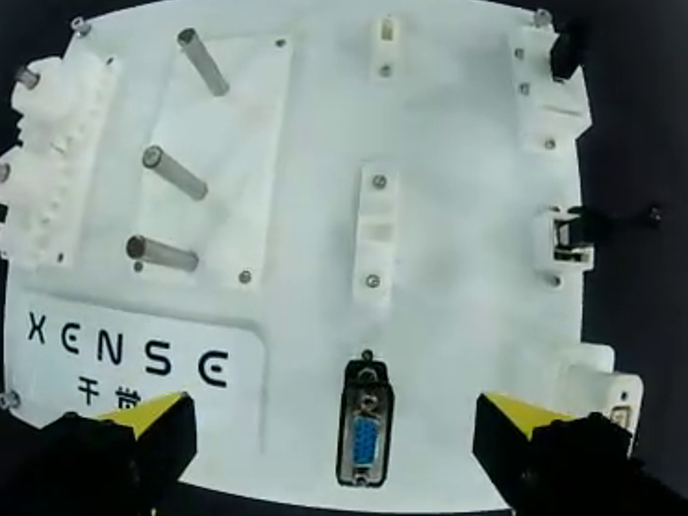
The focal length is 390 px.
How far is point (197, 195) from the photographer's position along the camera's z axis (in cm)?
15.3

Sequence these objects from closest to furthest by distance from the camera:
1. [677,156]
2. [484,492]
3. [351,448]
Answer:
[351,448] < [484,492] < [677,156]

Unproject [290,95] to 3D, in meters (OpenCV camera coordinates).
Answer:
(-0.025, -0.074, 0.167)

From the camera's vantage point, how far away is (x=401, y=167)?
0.529ft

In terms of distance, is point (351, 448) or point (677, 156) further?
point (677, 156)

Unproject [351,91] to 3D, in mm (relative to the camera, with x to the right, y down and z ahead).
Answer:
(3, -75, 167)

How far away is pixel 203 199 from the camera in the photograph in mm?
157

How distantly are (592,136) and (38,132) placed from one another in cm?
29.0

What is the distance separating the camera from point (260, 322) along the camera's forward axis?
155mm

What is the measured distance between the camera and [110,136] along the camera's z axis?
169 mm

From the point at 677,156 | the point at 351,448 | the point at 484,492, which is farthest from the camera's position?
the point at 677,156

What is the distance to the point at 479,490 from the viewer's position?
0.471 ft

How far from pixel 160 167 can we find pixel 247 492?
0.137 m

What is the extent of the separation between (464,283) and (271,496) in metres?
0.124

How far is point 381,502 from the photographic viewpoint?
0.477ft

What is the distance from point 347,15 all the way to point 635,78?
0.580 feet

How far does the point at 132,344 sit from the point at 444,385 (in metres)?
0.135

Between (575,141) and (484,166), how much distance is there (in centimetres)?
6.0

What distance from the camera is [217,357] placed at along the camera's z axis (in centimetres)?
15.2

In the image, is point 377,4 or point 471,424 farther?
point 377,4

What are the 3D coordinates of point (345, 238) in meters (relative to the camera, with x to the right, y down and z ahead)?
(0.001, -0.008, 0.158)

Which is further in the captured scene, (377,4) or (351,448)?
(377,4)

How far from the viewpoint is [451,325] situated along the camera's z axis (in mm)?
153
